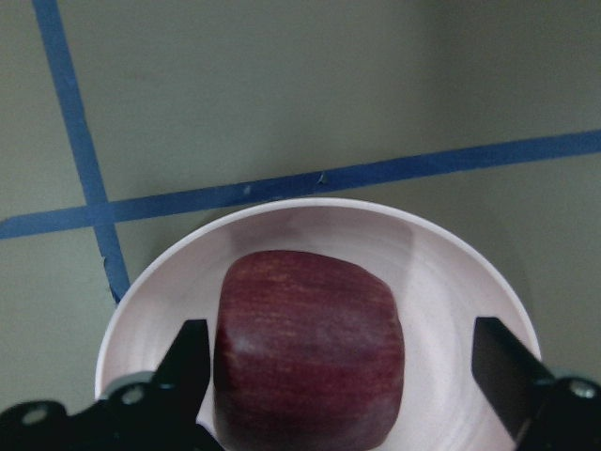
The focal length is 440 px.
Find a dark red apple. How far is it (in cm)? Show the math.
Pixel: (310, 351)
Endpoints: (215, 350), (403, 350)
Span in pixels = 403 - 215 = 188 px
True span ≈ 6.1 cm
Depth = focal length × true span / span in pixels = 440 × 6.1 / 188 = 14.3 cm
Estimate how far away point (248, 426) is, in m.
0.14
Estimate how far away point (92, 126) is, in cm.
18.6
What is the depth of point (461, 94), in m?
0.18
